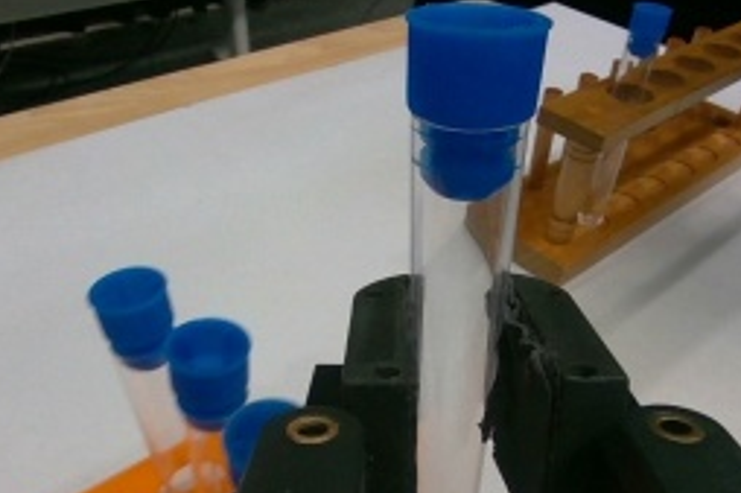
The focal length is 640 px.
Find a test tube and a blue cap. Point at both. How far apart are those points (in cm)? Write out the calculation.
Test tube: at (476, 39), depth: about 5.7 cm
Blue cap: at (126, 296), depth: about 13.4 cm
Difference across the image: about 6.8 cm
Depth difference = 13.4 - 5.7 = 7.7 cm
Distance = sqrt(difference across the image^2 + depth difference^2) = sqrt(6.8^2 + 7.7^2) = 10.3 cm
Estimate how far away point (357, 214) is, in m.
0.359
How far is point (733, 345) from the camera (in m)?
0.300
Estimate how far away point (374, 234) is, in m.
0.346
